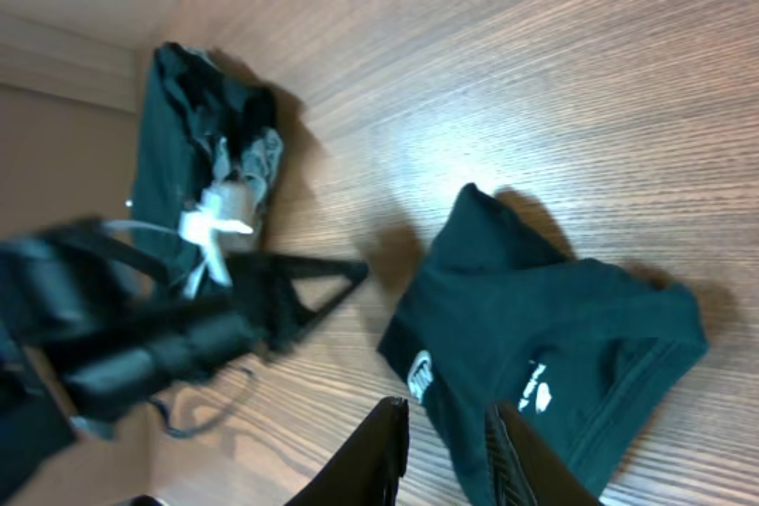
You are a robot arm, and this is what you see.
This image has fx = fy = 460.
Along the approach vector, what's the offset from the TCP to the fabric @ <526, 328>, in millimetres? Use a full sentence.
The fingertips would come level with the fabric @ <526, 328> after a forward move of 154 mm.

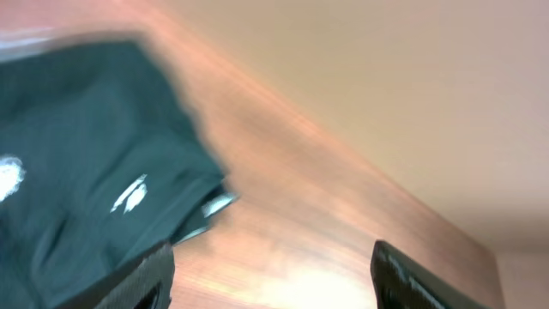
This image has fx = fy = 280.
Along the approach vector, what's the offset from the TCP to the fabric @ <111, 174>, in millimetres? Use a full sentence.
The fingertips would come level with the fabric @ <111, 174> after a forward move of 156 mm.

